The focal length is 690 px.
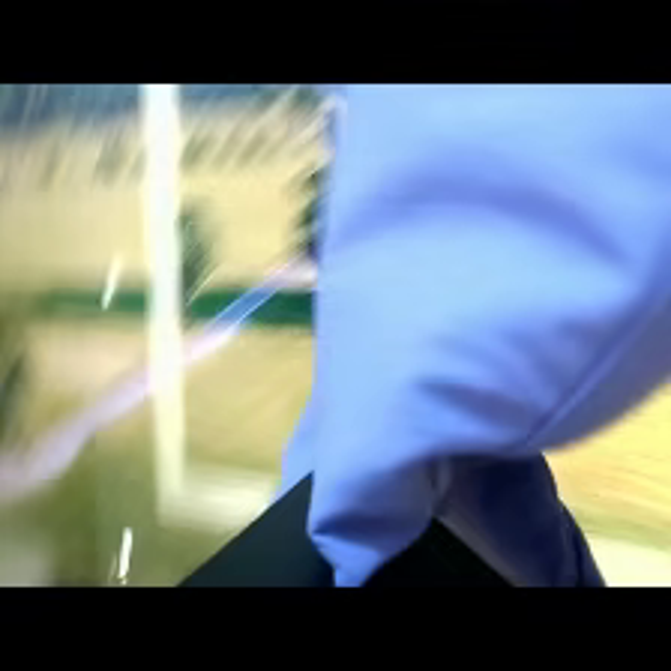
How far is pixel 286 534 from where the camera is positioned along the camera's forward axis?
0.397 ft

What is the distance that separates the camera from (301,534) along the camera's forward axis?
0.12 metres
